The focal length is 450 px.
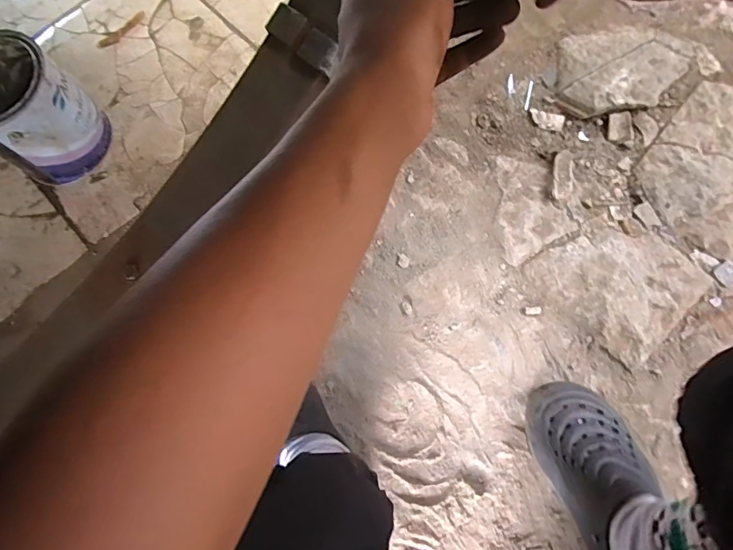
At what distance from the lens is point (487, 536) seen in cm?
56.0

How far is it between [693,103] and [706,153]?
0.076m

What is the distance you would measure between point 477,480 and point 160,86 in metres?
0.717

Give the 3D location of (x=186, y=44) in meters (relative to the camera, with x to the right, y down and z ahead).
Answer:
(-0.282, -0.360, 0.693)

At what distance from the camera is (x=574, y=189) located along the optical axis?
0.649m

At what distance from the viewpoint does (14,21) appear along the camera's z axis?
26.78 inches

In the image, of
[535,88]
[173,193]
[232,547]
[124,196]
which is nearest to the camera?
[232,547]

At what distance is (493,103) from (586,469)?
20.12 inches

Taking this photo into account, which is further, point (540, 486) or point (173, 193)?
point (540, 486)

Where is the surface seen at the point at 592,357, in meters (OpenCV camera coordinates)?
(0.293, 0.108, 0.604)

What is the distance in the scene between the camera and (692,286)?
0.610 metres

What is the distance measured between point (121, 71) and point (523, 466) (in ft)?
2.634

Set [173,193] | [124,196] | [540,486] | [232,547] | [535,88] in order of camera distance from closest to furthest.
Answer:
[232,547], [173,193], [540,486], [124,196], [535,88]

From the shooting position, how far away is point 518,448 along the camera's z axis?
58.6cm

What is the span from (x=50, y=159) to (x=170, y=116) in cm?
17.6

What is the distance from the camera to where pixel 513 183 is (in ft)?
2.125

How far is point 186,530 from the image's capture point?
0.424ft

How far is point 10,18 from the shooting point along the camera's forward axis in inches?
26.88

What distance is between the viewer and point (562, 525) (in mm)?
558

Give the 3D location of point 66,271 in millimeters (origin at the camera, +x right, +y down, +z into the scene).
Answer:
(-412, -4, 600)

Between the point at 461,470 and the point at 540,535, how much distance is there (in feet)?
0.378

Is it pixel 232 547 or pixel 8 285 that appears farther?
pixel 8 285
